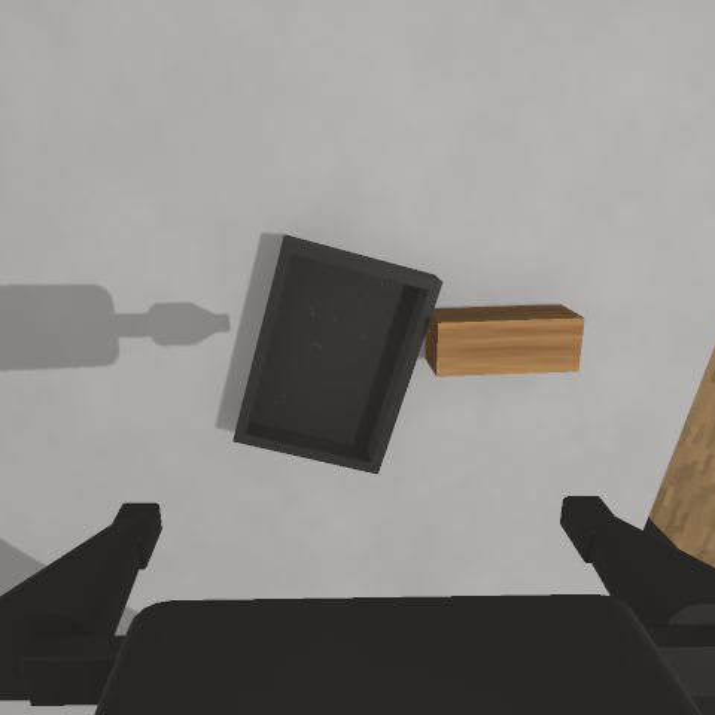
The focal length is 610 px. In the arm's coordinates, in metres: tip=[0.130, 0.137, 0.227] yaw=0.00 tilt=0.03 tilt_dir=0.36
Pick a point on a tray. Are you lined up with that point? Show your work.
Tray: pixel (334, 355)
Where the gripper would land: (328, 325)
Offset right in the image ~ 0.003 m
Offset up in the image ~ -0.019 m
Image right, in the arm's axes = (cos(yaw), sin(yaw)) = (cos(0.00), sin(0.00)) = (1.000, 0.000)
Image up, in the arm's axes = (-sin(yaw), cos(yaw)) = (0.000, 1.000)
Move = offset right * image right + offset up * image up = 0.003 * (1.000, 0.000) + (-0.019) * (0.000, 1.000) = (0.003, -0.019) m
Target = tip + move = (0.130, 0.137) + (0.003, -0.019) = (0.133, 0.118) m
Length of the move = sqrt(0.003**2 + (-0.019)**2) = 0.019 m
Lined up (within 0.02 m)? 0.019 < 0.02, so yes
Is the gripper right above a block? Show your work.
Block: pixel (504, 340)
Where the gripper would land: (328, 325)
Offset right in the image ~ 0.093 m
Offset up in the image ~ -0.003 m
Image right, in the arm's axes = (cos(yaw), sin(yaw)) = (cos(0.00), sin(0.00)) = (1.000, 0.000)
Image up, in the arm's axes = (-sin(yaw), cos(yaw)) = (0.000, 1.000)
Move = offset right * image right + offset up * image up = 0.093 * (1.000, 0.000) + (-0.003) * (0.000, 1.000) = (0.093, -0.003) m
Target = tip + move = (0.130, 0.137) + (0.093, -0.003) = (0.223, 0.134) m
Length of the move = sqrt(0.093**2 + (-0.003)**2) = 0.093 m
Lined up (within 0.02 m)? 0.093 >= 0.02, so no
